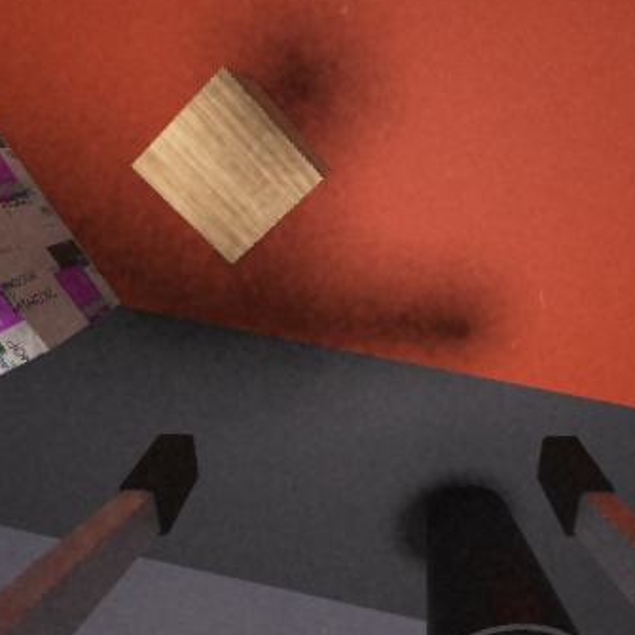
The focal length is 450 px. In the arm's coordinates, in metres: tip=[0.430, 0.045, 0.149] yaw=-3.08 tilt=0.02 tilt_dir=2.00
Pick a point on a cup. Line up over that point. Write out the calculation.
Cup: at (491, 592)
Going straight down, the gripper lands at: (368, 335)
Gap right in the picture ≈ 0.051 m
Gap up in the picture ≈ -0.083 m
Picture right, in the arm's axes = (cos(yaw), sin(yaw)) = (cos(-3.08), sin(-3.08)) = (-0.998, -0.062)
Picture up, in the arm's axes = (-sin(yaw), cos(yaw)) = (0.062, -0.998)
Move = gap right · picture right + gap up · picture up = 0.051 · (-0.998, -0.062) + (-0.083) · (0.062, -0.998) = (-0.056, 0.080) m
New position = tip + move = (0.430, 0.045) + (-0.056, 0.080) = (0.374, 0.125) m
Distance to move = √((-0.056)² + 0.080²) = 0.098 m
Already lined up (within 0.02 m)? 0.098 ≥ 0.02, so no
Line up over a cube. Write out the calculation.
Cube: at (232, 163)
Going straight down, the gripper lands at: (368, 335)
Gap right in the picture ≈ -0.046 m
Gap up in the picture ≈ 0.081 m
Picture right, in the arm's axes = (cos(yaw), sin(yaw)) = (cos(-3.08), sin(-3.08)) = (-0.998, -0.062)
Picture up, in the arm's axes = (-sin(yaw), cos(yaw)) = (0.062, -0.998)
Move = gap right · picture right + gap up · picture up = -0.046 · (-0.998, -0.062) + 0.081 · (0.062, -0.998) = (0.051, -0.078) m
New position = tip + move = (0.430, 0.045) + (0.051, -0.078) = (0.481, -0.033) m
Distance to move = √(0.051² + (-0.078)²) = 0.093 m
Already lined up (within 0.02 m)? 0.093 ≥ 0.02, so no
